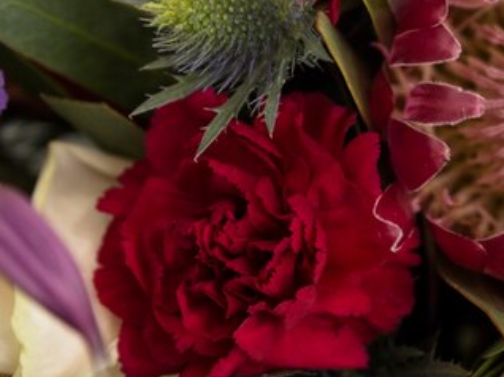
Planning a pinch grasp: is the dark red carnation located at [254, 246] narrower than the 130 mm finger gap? yes
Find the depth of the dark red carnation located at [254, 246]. Roughly 343 mm from the viewpoint.
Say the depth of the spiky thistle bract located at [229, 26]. Depth: 338 mm.
